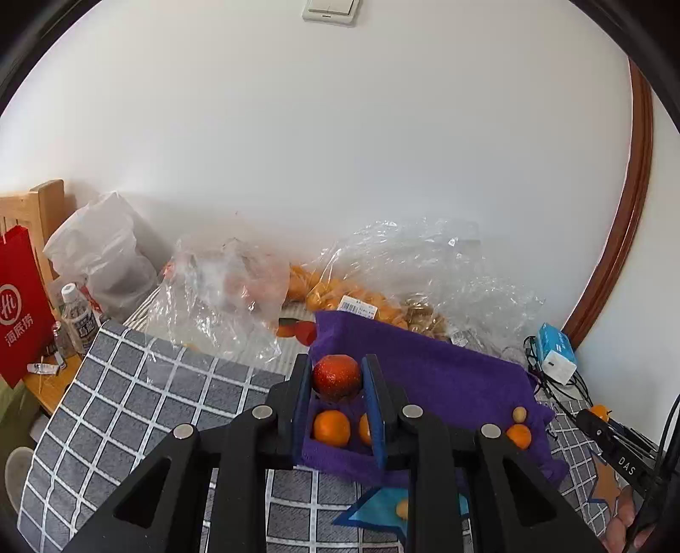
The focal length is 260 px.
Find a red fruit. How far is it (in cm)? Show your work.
Position in the image: (336, 375)
Opposite edges: (335, 355), (338, 401)
Apparent size = √((338 − 335)² + (401 − 355)²) = 46 px
Physical size ≈ 2.1 cm
Distance from the camera = focal length × physical size ÷ apparent size = 260 × 2.1 ÷ 46 = 11.9 cm
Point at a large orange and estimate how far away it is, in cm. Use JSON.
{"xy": [331, 425], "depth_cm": 21.7}
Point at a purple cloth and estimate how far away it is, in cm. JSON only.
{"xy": [471, 389], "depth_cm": 33.2}
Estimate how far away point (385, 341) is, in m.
0.357
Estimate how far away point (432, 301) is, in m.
0.425
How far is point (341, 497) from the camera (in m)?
0.186
